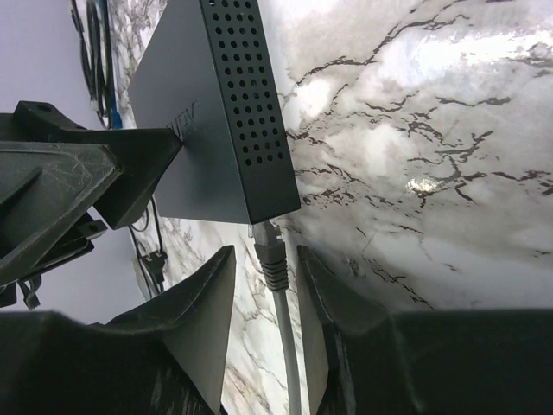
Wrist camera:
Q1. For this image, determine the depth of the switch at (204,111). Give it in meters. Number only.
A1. 0.142

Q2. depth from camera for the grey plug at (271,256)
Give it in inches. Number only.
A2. 5.7

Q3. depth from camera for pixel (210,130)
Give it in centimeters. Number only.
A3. 14.2

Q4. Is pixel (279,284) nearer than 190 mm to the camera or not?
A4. yep

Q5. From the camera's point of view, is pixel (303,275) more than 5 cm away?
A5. yep

